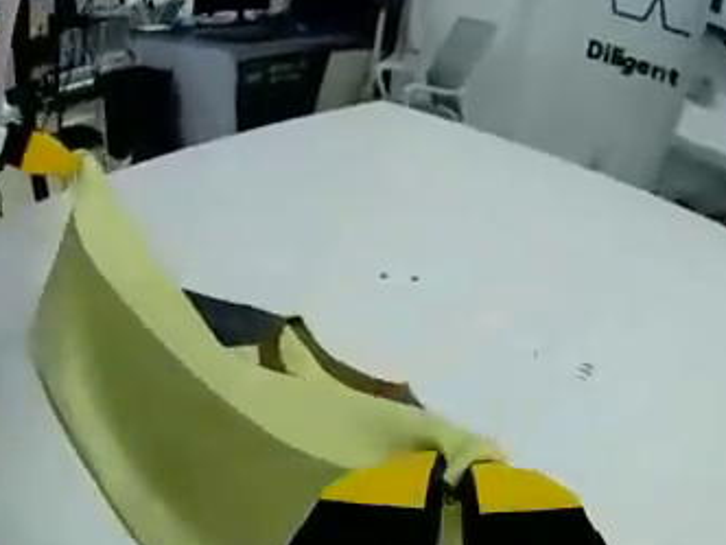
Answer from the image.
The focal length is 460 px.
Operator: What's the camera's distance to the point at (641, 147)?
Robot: About 208.8 cm.
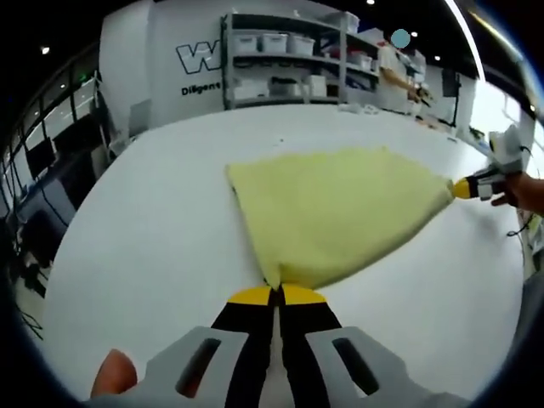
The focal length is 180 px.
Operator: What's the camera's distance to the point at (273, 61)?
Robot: About 200.5 cm.
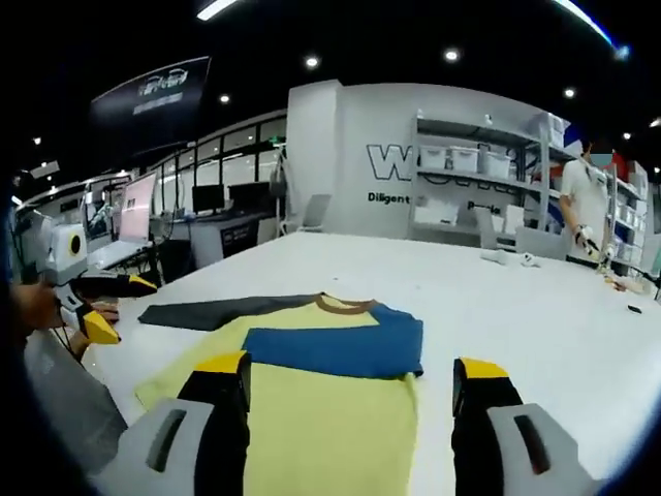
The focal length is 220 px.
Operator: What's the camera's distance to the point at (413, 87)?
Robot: About 209.1 cm.
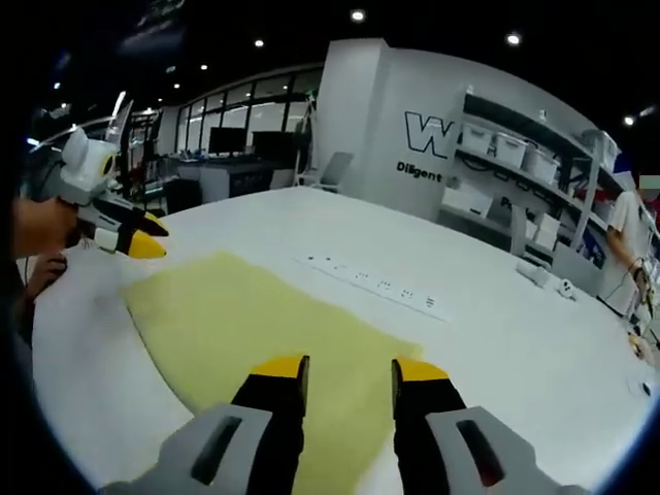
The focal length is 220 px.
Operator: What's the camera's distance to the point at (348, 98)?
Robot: About 200.0 cm.
